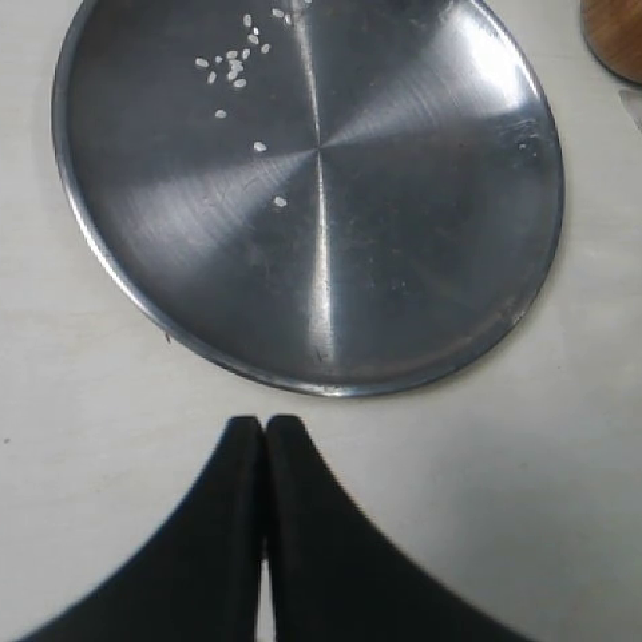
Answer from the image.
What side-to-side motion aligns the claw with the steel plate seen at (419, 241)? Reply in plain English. Probably 6 cm right.
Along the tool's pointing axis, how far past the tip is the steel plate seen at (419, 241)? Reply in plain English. 15 cm along the approach axis.
